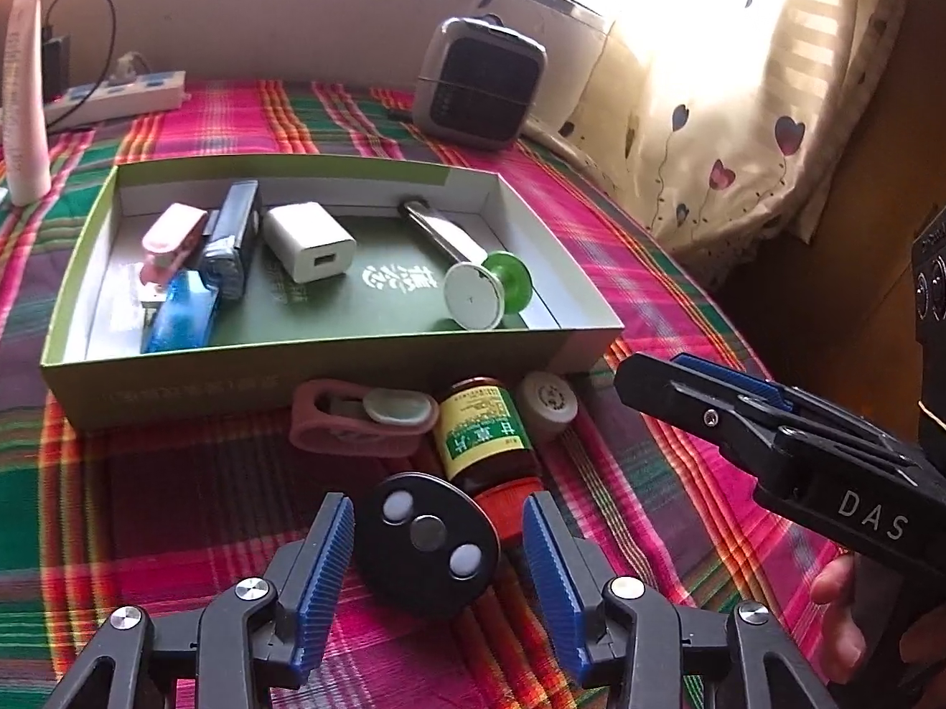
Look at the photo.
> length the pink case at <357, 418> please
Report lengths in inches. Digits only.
1.8
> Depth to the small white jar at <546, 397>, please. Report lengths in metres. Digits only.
0.179
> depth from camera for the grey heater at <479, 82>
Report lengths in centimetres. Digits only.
34.9
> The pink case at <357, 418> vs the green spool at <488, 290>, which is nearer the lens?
pink case
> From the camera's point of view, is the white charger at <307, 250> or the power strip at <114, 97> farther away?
power strip
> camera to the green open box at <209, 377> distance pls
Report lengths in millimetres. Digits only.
128
